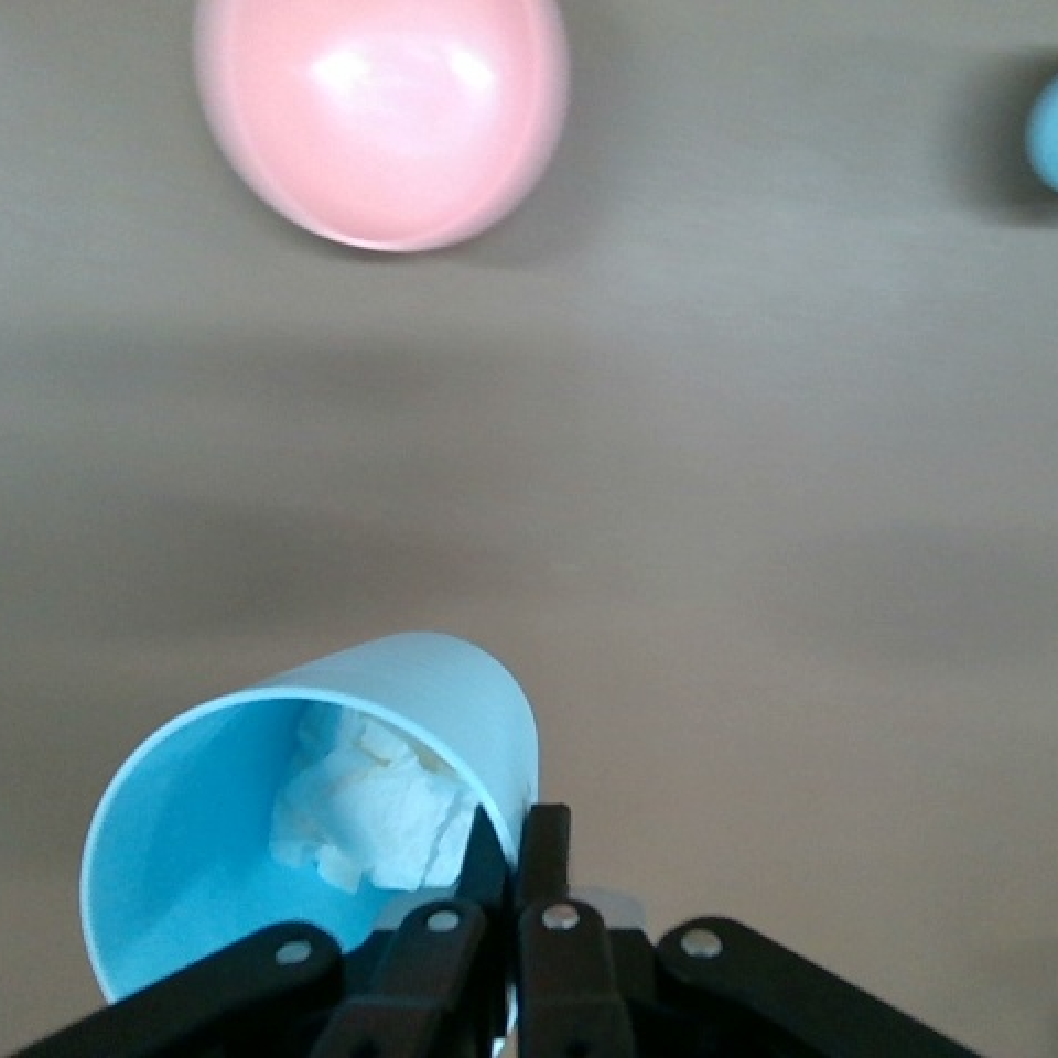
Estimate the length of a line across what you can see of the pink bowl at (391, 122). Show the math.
Actual size ≈ 14.5 cm
Opposite edges: (210, 125), (560, 125)
Apparent size = 560 - 210 = 350 px
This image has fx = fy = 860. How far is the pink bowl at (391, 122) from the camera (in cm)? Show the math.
Depth = focal length · actual size / apparent size = 860 · 14.5 / 350 = 35.6 cm
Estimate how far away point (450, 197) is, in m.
0.364
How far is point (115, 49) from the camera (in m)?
0.368
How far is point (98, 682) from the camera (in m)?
0.450
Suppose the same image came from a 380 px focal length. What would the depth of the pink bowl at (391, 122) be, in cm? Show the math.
Depth = focal length · actual size / apparent size = 380 · 14.5 / 350 = 15.7 cm
